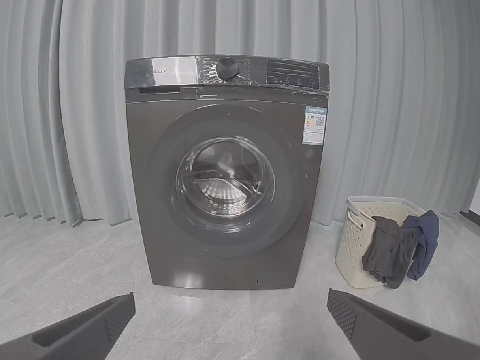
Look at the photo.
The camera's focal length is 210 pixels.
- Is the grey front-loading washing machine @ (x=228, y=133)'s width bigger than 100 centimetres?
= no
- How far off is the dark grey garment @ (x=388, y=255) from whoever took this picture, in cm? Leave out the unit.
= 62.4
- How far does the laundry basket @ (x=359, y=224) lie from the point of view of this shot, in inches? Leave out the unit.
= 29.1
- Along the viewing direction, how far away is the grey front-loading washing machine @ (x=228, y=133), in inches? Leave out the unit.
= 22.5
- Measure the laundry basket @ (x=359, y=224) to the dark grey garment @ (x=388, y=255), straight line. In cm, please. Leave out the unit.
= 17.1
